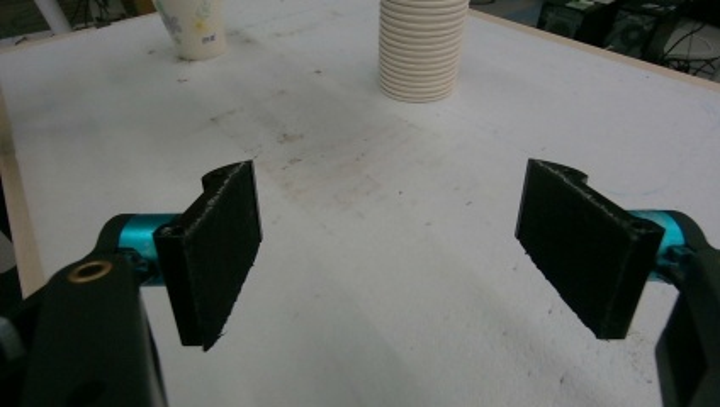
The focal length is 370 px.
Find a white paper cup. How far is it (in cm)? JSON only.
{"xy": [199, 33], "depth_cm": 38.3}
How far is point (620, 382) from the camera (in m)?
0.158
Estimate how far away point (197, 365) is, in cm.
16.8
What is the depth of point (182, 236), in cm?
7.0
